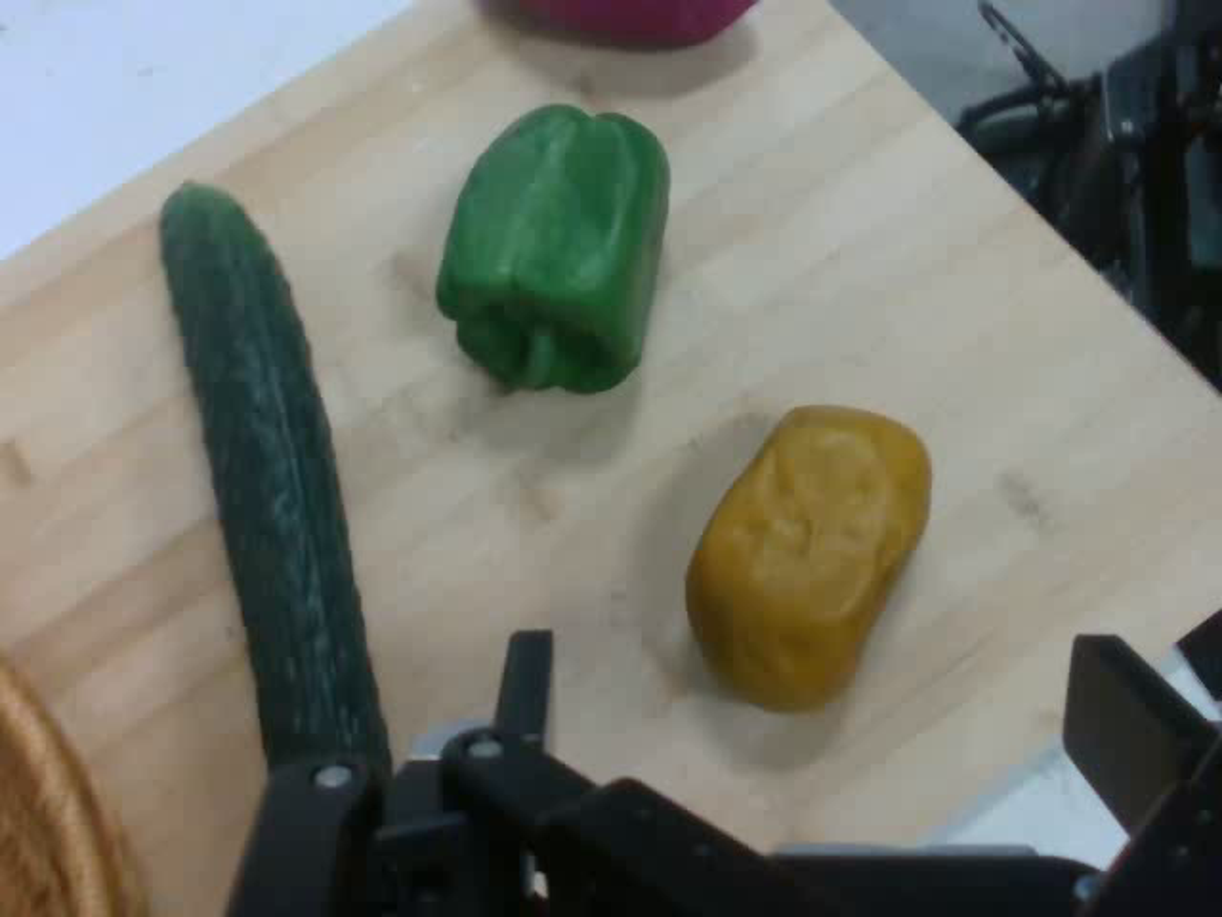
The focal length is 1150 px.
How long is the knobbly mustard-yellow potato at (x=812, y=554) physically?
Roughly 9.3 cm.
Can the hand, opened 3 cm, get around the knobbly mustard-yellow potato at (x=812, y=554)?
No.
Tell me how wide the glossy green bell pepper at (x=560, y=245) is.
roughly 7.0 cm
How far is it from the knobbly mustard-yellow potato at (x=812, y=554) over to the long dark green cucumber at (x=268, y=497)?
I'd say 16.9 cm.
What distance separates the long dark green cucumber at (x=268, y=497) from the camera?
About 36.3 cm.
